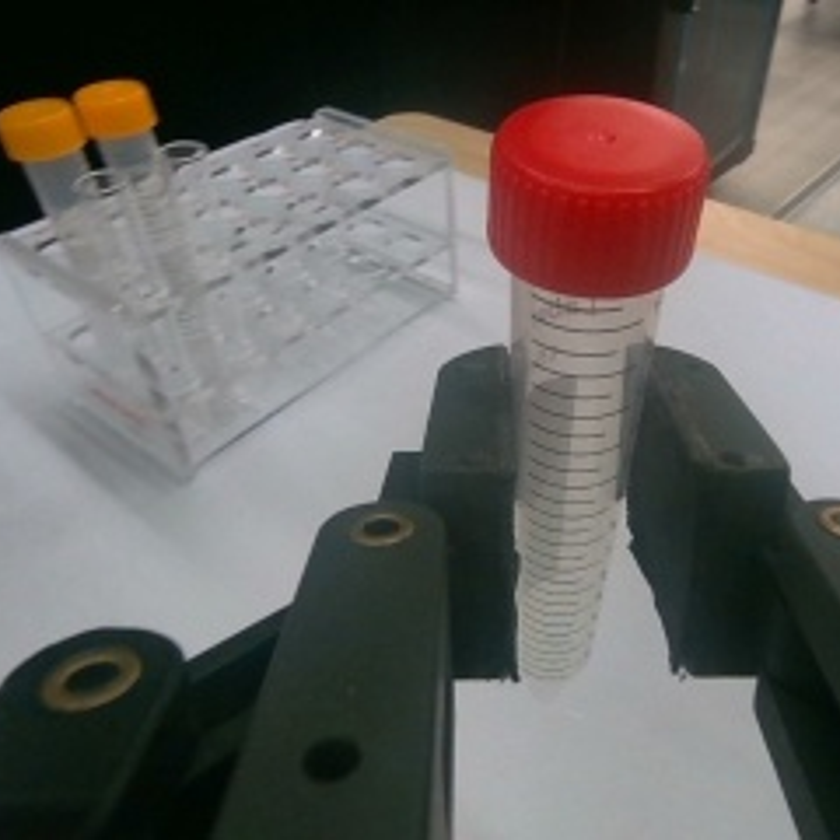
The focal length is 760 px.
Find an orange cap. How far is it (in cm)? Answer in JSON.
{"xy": [36, 127], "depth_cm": 21.7}
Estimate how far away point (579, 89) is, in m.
1.365
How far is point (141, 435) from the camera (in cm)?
27.9
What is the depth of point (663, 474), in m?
0.085
